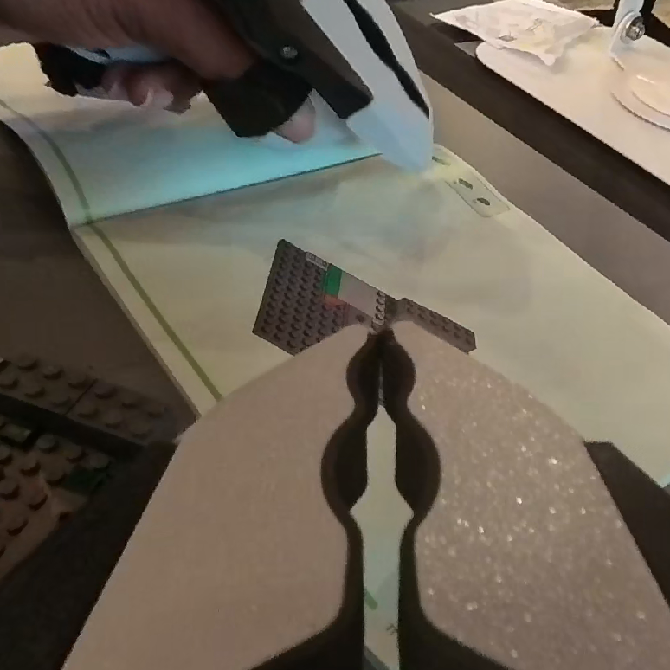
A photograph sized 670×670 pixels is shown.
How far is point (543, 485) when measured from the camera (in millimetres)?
86

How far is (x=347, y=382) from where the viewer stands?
10.9 centimetres

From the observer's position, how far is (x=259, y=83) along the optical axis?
250 mm

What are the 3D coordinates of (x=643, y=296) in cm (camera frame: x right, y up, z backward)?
(13.0, 1.5, -28.3)

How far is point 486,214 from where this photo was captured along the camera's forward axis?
1.017 feet

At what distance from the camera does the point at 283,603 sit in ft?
0.236

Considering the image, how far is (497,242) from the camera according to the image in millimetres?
295

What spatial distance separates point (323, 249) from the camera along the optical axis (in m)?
0.278

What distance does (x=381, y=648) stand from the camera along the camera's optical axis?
16.1cm

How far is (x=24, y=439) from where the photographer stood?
0.195 metres
